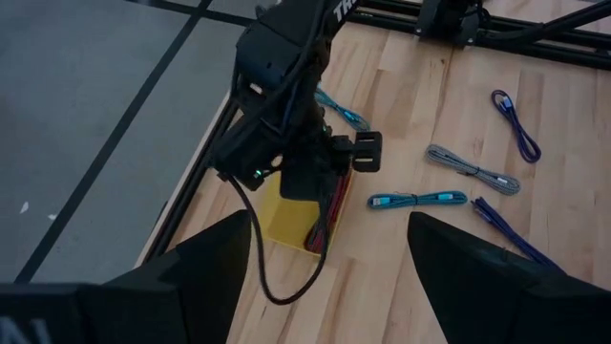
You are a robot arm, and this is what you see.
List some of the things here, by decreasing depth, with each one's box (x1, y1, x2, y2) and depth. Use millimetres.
- dark blue cable: [491, 90, 541, 163]; 564 mm
- yellow bin: [260, 173, 352, 256]; 545 mm
- gray cable: [426, 144, 520, 195]; 533 mm
- teal cable: [368, 191, 468, 209]; 529 mm
- dark blue cable: [472, 197, 564, 272]; 521 mm

